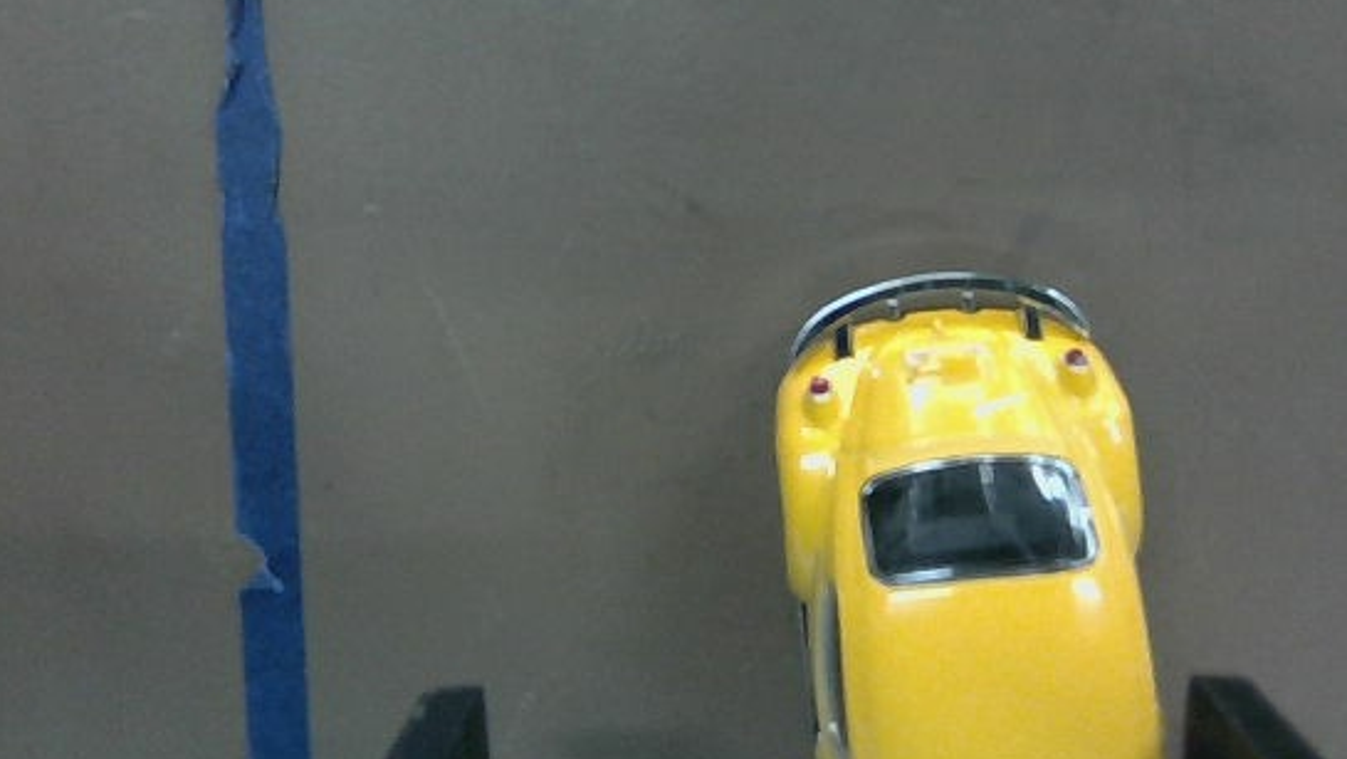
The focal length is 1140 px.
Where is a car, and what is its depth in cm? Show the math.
Pixel: (955, 431)
Edges: (799, 601), (1136, 572)
Apparent span = √((1136 − 799)² + (601 − 572)²) = 338 px
True span ≈ 4.3 cm
Depth = focal length × true span / apparent span = 1140 × 4.3 / 338 = 14.5 cm
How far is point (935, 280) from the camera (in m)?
0.168
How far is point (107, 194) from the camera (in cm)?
17.2
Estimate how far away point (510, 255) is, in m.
0.170
